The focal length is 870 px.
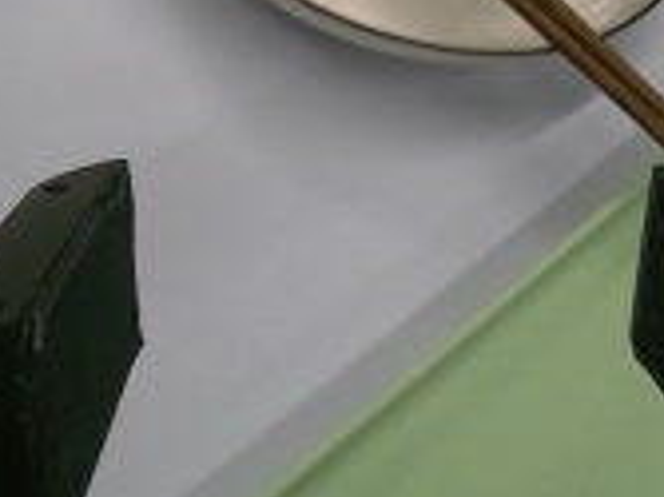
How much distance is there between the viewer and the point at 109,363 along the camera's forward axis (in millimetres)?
94

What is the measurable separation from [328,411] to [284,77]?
95 mm

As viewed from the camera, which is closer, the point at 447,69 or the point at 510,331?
the point at 510,331

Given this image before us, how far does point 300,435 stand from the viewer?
0.21 metres

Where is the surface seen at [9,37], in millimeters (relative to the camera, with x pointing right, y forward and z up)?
(-88, 229, 57)

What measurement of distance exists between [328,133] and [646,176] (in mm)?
94

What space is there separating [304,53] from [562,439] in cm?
12.7

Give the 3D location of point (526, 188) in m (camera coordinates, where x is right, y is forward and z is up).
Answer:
(0.056, 0.251, 0.017)

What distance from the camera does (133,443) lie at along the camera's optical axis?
19.7cm

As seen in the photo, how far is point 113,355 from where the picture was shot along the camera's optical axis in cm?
9.5

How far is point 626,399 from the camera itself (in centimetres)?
22.8

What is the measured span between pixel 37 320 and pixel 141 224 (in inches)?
5.77

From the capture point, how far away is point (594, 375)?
0.23 meters

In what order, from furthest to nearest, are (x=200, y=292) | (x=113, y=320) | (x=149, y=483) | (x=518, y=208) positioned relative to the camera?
1. (x=518, y=208)
2. (x=200, y=292)
3. (x=149, y=483)
4. (x=113, y=320)

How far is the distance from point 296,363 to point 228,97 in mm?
77

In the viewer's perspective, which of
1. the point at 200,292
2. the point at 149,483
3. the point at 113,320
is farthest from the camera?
the point at 200,292

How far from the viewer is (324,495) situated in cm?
19.9

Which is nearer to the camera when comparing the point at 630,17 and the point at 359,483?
the point at 359,483

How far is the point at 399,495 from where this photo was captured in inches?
8.01

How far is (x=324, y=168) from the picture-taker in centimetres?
23.7

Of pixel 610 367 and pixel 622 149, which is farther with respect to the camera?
pixel 622 149

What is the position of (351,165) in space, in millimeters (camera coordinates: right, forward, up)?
(5, 240, 23)
